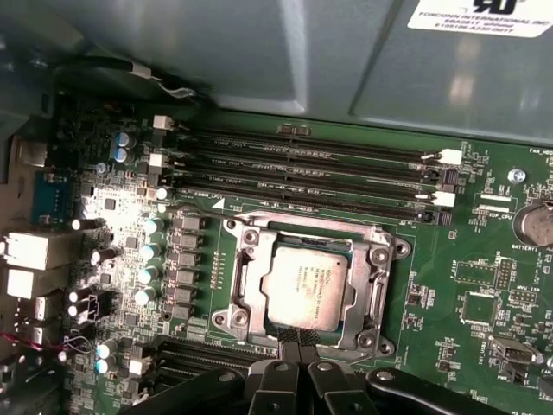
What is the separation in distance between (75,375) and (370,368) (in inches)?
7.03

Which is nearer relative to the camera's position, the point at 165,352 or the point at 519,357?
the point at 519,357

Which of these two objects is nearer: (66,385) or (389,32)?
(389,32)

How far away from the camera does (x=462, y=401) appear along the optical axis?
9.0 cm

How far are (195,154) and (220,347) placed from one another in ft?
0.37

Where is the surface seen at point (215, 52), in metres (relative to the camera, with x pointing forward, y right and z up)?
(0.127, -0.023, 0.060)

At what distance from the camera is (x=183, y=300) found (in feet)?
0.63

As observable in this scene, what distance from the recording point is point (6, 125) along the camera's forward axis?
0.15 meters

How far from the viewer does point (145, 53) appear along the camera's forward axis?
13.7 centimetres

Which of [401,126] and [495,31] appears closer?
[495,31]

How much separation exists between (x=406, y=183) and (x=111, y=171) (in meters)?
0.17

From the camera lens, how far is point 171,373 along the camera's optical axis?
196mm

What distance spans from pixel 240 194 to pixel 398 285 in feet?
0.33

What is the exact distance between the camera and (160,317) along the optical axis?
0.662ft

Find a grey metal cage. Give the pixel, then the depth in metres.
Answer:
(346,52), 0.103 metres

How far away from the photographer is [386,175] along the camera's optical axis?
182 mm

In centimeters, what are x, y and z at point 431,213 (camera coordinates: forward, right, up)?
(16.8, 7.7, 0.0)

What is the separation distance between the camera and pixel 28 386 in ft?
0.65

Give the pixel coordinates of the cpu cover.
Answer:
(248, 290)
